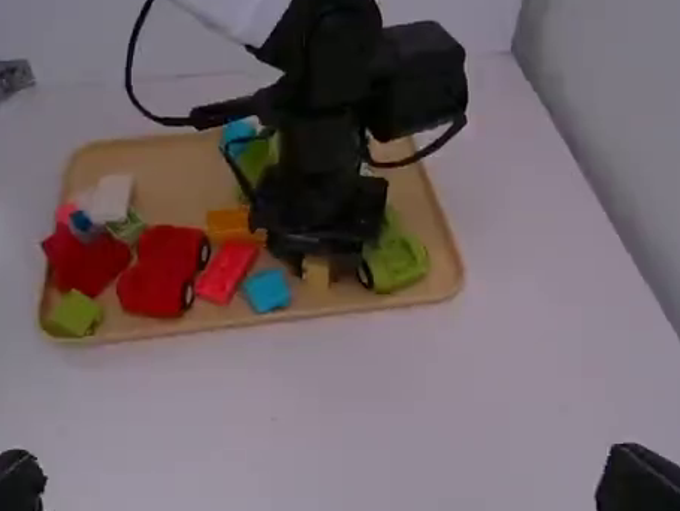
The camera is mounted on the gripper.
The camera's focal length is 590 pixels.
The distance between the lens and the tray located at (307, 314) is 50.6 centimeters.
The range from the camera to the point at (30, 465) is 9.0 centimeters.
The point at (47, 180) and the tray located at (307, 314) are 33.8 centimeters apart.
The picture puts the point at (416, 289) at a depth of 52.9 centimeters.
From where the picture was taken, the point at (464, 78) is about 39.4 centimeters away.
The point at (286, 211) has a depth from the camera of 45.1 centimeters.
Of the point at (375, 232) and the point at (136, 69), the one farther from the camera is the point at (136, 69).
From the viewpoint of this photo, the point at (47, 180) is 62.2 centimeters away.
